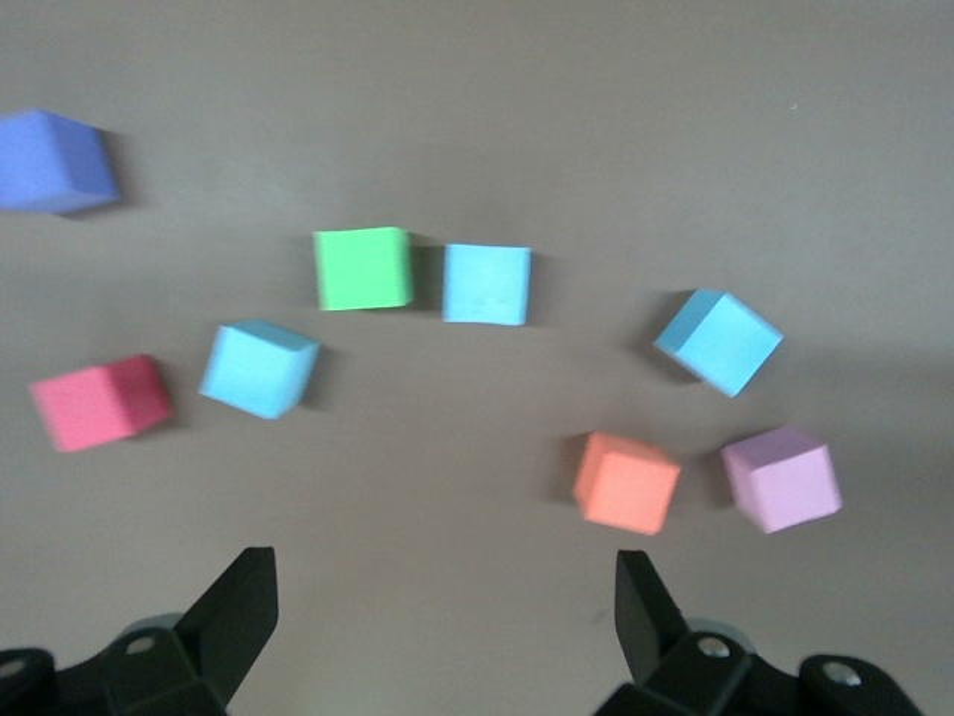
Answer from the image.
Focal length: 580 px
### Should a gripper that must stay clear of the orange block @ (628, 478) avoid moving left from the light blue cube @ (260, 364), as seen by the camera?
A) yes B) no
B) no

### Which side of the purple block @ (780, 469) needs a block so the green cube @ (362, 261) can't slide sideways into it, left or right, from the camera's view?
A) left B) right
A) left

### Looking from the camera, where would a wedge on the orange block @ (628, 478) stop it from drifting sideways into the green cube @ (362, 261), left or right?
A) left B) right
A) left

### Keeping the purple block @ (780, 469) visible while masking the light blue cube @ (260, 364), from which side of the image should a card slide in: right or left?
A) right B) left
B) left

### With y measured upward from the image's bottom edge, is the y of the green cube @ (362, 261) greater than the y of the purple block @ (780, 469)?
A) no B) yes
B) yes

